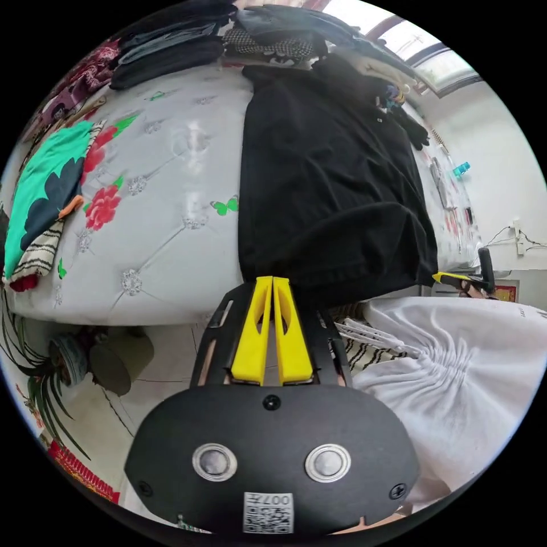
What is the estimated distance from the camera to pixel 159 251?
169 mm

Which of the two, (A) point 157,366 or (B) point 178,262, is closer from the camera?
(B) point 178,262

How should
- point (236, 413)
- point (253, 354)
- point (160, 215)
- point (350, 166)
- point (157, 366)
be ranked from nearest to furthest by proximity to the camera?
point (236, 413)
point (253, 354)
point (160, 215)
point (350, 166)
point (157, 366)

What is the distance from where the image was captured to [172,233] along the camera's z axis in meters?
0.17

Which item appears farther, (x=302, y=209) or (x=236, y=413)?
(x=302, y=209)

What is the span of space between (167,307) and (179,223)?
110 mm

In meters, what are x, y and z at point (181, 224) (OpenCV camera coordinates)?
(-0.120, -0.069, 0.178)

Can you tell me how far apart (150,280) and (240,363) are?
0.18m

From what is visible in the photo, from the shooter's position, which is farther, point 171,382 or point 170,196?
point 171,382

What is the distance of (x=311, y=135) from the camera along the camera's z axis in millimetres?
234

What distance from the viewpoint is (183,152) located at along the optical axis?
0.18 meters

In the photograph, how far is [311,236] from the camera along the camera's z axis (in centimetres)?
20.7

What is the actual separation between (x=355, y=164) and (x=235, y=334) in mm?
363

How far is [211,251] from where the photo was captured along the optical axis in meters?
0.19

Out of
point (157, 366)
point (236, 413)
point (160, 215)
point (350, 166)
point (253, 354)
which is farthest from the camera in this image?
point (157, 366)

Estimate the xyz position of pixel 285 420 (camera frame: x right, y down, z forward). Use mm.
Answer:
(3, 47, 40)

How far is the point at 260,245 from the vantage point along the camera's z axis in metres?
0.20

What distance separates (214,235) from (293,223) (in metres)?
0.11

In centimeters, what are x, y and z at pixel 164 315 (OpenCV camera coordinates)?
(-14.8, 5.0, 18.1)

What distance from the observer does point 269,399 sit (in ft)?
0.16

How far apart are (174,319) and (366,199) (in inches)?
14.61

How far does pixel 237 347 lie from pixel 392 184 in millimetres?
440

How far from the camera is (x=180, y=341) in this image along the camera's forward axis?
85.6cm
